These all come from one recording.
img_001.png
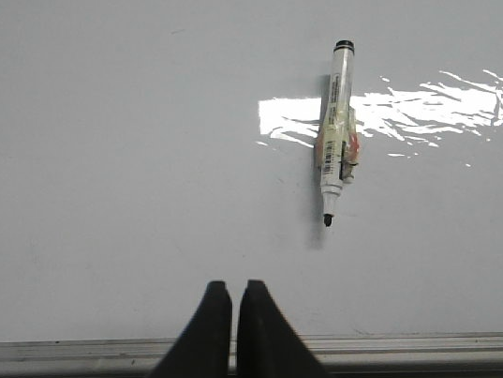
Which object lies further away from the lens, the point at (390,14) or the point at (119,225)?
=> The point at (390,14)
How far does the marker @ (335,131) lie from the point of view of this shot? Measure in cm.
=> 31.0 cm
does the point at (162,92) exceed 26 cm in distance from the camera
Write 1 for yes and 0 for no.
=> 1
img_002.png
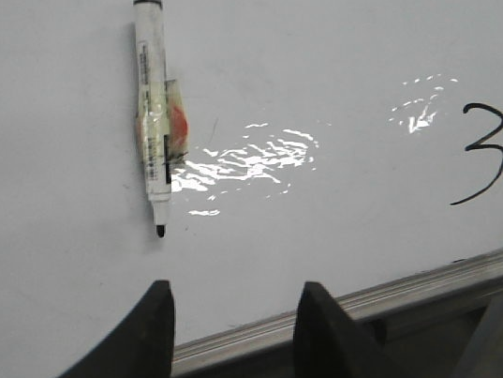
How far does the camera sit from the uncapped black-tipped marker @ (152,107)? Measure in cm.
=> 24.5 cm
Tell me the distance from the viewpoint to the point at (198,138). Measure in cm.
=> 27.9 cm
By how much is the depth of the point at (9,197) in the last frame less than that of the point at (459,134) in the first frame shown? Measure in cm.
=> 8.4 cm
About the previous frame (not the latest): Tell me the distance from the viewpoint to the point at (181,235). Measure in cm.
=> 31.1 cm
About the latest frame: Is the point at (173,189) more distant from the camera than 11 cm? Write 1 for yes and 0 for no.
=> 1
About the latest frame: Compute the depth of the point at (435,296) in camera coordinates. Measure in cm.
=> 32.2 cm
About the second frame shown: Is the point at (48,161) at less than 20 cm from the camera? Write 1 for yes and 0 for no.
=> 0
